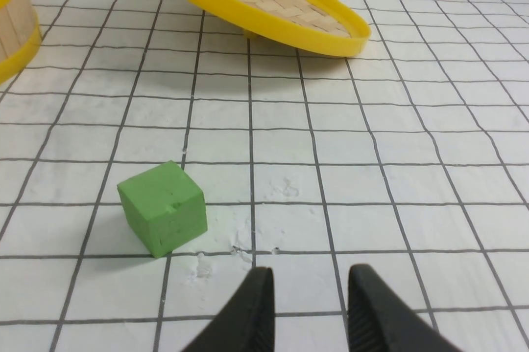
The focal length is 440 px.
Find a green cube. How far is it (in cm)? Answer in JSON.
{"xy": [162, 198], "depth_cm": 23.7}
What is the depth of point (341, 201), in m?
0.296
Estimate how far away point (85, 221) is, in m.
0.267
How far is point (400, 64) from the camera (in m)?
0.439
